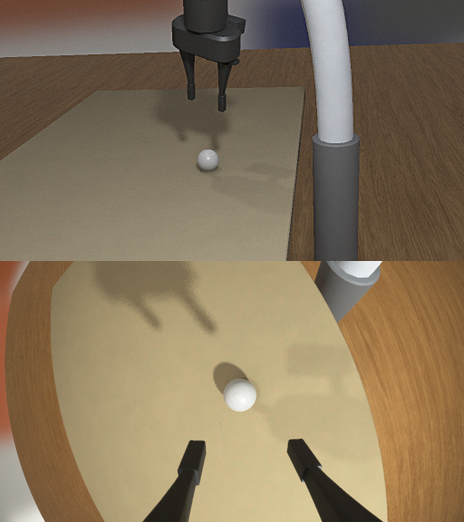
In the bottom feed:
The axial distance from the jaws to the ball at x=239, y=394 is 104 millimeters.
